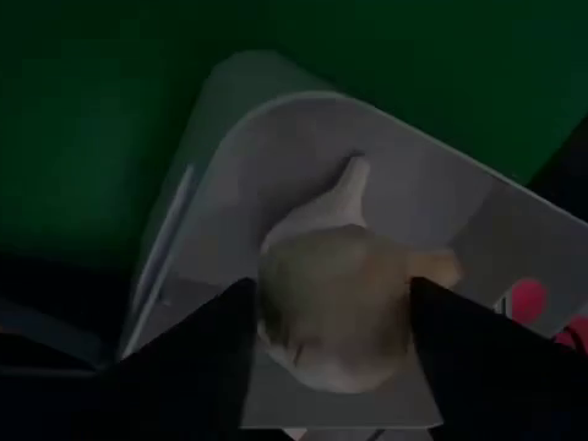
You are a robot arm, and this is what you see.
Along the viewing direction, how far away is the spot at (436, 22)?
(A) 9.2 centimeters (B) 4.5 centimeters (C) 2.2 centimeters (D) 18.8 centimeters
D
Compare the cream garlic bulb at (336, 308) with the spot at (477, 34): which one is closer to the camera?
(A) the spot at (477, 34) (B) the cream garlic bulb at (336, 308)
B
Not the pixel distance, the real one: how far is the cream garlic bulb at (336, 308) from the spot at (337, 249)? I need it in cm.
1.6 centimeters.
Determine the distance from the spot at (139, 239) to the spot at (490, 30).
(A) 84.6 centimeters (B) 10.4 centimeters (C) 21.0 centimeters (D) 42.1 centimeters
C
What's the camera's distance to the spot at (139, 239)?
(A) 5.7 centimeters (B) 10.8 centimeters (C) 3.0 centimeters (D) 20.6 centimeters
D
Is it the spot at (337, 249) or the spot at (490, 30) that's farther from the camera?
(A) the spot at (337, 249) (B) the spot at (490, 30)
B
